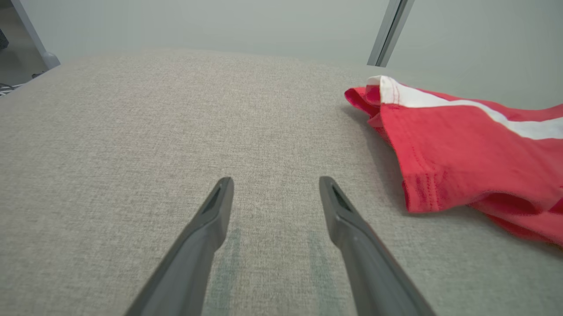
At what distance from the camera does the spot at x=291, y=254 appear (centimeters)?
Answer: 12.3 centimeters
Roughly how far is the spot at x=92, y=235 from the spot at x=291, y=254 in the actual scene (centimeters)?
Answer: 11.5 centimeters
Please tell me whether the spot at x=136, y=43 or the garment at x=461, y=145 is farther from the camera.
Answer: The spot at x=136, y=43
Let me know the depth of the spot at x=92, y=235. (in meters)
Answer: 0.122 meters
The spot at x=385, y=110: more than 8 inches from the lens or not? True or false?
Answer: False
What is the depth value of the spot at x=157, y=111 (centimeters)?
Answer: 20.5 centimeters
